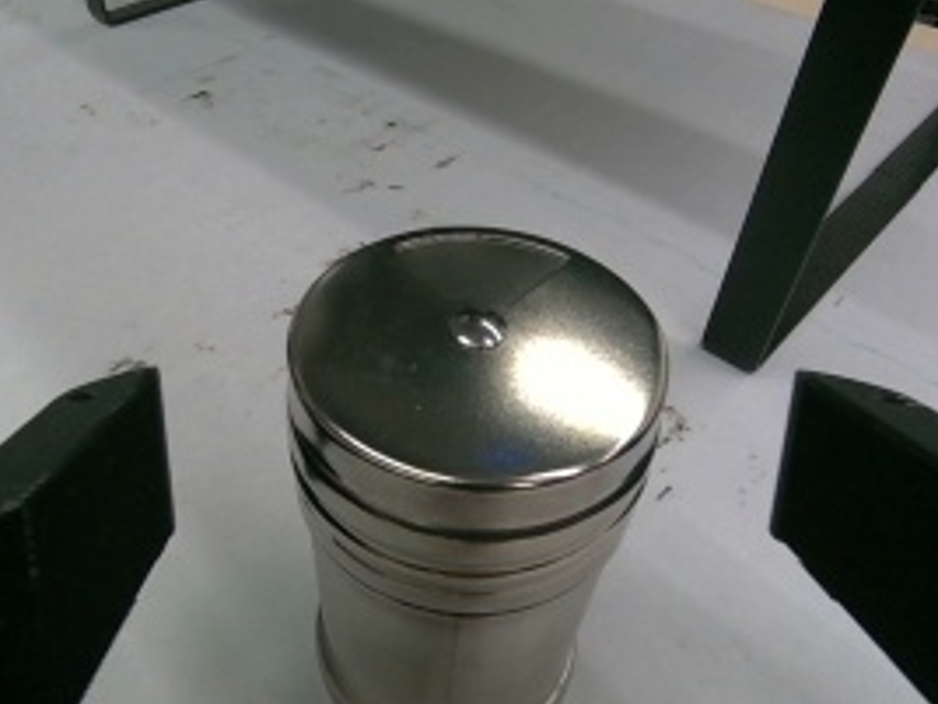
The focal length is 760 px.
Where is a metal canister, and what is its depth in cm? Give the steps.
Position in the image: (477, 344)
Edge pixels: (302, 499), (635, 499)
Span in pixels = 635 − 302 = 333 px
Real span ≈ 3.5 cm
Distance = focal length × real span ÷ span in pixels = 760 × 3.5 ÷ 333 = 8.0 cm
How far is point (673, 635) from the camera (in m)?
0.14
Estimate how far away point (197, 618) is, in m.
0.14
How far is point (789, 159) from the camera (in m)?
0.15
